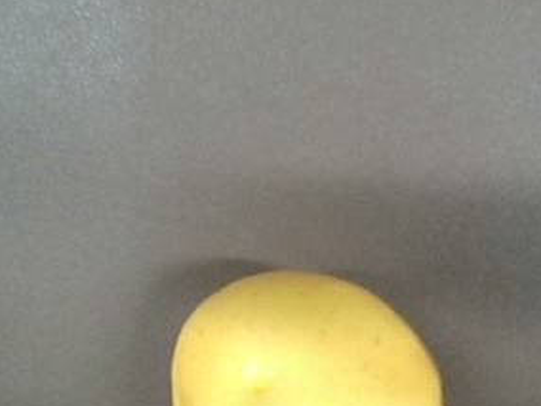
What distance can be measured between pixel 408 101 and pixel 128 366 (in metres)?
0.09

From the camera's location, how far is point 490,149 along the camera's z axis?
16.3 centimetres

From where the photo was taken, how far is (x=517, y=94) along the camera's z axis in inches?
6.37

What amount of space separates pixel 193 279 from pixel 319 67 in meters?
0.06

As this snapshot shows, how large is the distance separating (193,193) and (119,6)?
4.2 centimetres

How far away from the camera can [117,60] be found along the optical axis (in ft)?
0.54

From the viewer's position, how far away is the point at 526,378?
16.7 centimetres

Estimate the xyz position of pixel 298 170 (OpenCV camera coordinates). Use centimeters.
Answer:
(0.6, -0.7, 16.5)

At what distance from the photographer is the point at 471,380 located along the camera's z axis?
0.551ft

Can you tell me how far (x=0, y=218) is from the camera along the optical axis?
0.555 ft

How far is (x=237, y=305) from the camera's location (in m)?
0.15

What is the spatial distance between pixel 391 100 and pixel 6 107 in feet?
0.27

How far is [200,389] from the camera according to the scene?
0.464ft

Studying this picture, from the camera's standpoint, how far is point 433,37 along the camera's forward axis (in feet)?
0.53

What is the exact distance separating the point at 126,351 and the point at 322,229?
5.2 centimetres

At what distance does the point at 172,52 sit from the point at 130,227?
0.04 m

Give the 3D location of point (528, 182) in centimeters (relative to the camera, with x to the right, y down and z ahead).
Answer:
(5.9, -0.5, 16.3)

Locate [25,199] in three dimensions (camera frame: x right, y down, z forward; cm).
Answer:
(-5.2, -0.1, 16.9)
